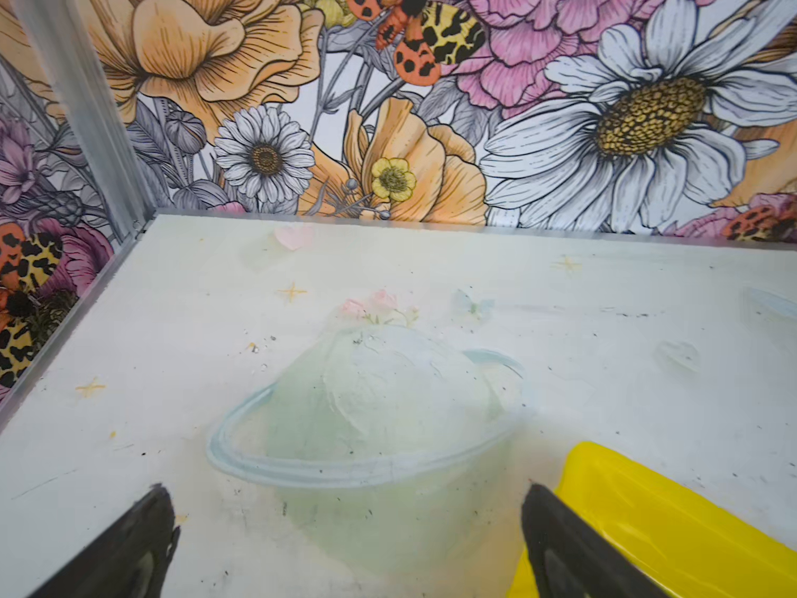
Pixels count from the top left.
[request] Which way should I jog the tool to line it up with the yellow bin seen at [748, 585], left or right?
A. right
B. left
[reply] A.
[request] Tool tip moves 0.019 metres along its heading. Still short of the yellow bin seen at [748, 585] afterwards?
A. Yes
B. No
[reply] A.
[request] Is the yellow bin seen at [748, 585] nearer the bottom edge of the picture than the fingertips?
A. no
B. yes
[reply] B.
